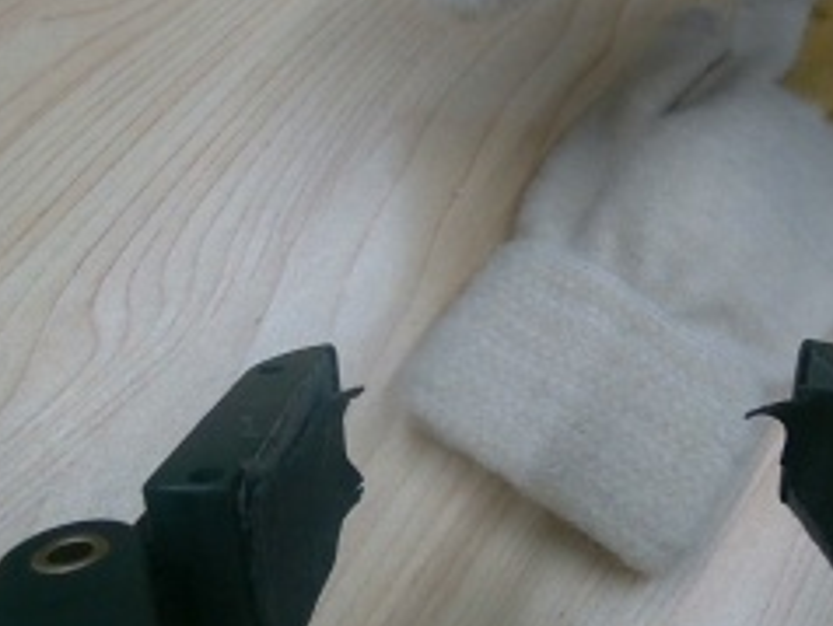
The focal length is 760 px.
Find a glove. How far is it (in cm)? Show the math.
Location: (722, 194)
Edges: (558, 150), (831, 333)
Apparent span = √((831 - 558)² + (333 - 150)²) = 329 px
Physical span ≈ 8.4 cm
Distance from the camera = focal length · physical span / apparent span = 760 · 8.4 / 329 = 19.4 cm
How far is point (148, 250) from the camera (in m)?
0.18
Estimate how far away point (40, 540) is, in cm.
7.2
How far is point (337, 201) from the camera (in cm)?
19.7
